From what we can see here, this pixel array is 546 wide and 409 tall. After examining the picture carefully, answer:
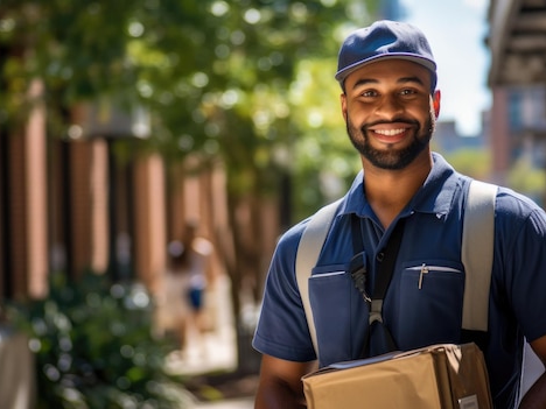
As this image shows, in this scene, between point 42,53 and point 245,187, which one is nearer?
point 42,53

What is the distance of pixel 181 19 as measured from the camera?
502 inches

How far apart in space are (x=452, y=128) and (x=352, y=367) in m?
9.31

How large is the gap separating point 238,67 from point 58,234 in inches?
342

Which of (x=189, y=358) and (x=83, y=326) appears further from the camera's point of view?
(x=189, y=358)

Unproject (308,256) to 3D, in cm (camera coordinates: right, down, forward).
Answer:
(8, 12, 426)

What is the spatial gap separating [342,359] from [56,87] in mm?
12609

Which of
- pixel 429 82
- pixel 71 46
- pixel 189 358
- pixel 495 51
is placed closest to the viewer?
pixel 429 82

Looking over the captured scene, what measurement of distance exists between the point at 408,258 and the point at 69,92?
9.18 meters

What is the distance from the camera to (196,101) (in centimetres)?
1952

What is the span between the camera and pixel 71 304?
17456mm

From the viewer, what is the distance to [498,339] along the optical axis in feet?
13.3

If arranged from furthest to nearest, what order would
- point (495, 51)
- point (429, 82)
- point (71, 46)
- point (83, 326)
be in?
point (495, 51)
point (83, 326)
point (71, 46)
point (429, 82)

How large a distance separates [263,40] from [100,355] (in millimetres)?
3981

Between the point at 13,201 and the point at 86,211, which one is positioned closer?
the point at 13,201

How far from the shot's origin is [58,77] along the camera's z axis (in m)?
14.5

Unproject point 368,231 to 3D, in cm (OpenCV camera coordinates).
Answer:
(22, 6, 423)

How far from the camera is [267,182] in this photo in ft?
73.2

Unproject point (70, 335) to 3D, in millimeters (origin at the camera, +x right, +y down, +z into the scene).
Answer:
(-1683, 1086, 15245)

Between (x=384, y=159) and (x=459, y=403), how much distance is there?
28.4 inches

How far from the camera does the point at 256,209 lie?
2377 cm

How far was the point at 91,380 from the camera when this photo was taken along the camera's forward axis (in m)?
15.2

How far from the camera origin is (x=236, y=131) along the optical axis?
20.6 meters
